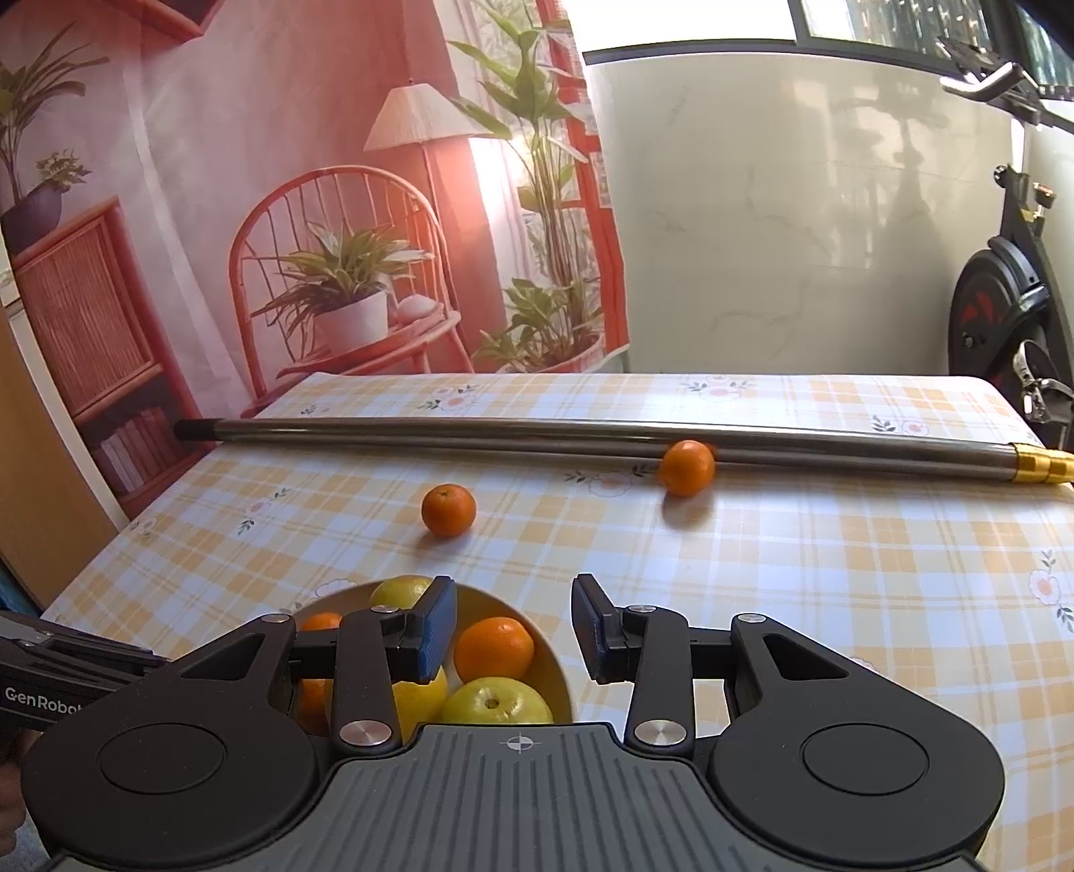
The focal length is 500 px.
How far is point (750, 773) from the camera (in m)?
0.046
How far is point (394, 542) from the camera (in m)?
0.353
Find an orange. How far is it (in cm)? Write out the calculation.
Location: (688, 467)
Edge pixels: (687, 440), (687, 496)
Size in the image = 496 - 440 = 56 px
True size: about 3.7 cm
Depth = focal length * true size / size in the image = 500 * 3.7 / 56 = 33.0 cm
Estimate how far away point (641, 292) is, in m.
1.329
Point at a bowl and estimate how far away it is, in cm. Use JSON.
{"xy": [546, 676], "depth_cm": 21.4}
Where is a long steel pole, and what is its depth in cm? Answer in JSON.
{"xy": [758, 446], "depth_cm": 32.3}
